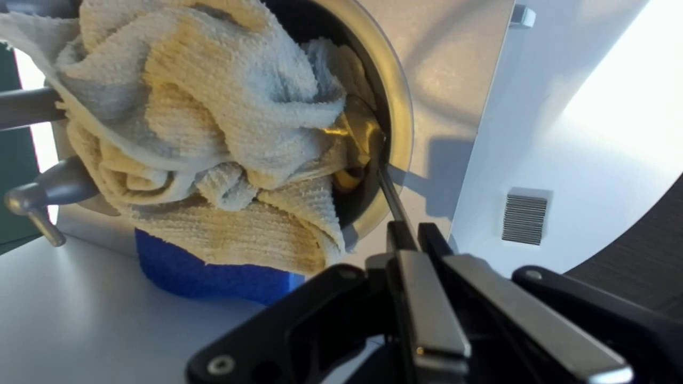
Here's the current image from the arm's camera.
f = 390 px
The depth of the spot at pixel (310, 18) is 20.0cm.
In this image, the depth of the blue block at (208, 274) is roughly 24.5cm.
The sink at (404, 122) is more remote from the camera than the bunched-up towel at (213, 105) by 2.8cm.
